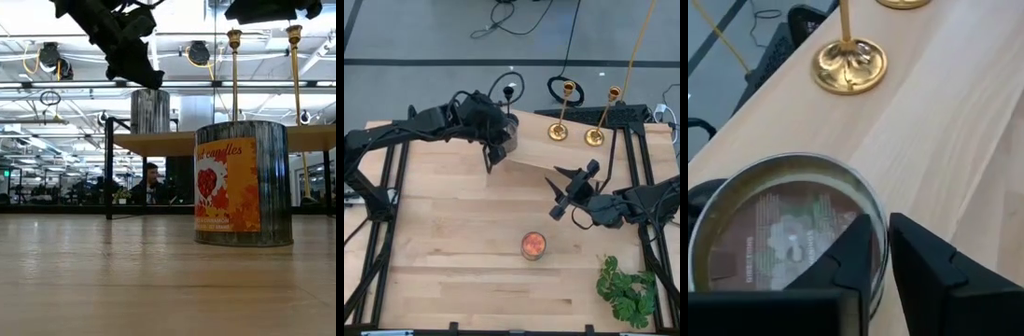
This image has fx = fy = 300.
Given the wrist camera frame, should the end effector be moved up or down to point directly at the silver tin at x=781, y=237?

Down

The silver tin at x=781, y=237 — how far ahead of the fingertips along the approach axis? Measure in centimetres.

Around 1.8 cm

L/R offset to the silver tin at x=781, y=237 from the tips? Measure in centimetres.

Left: 4.0 cm

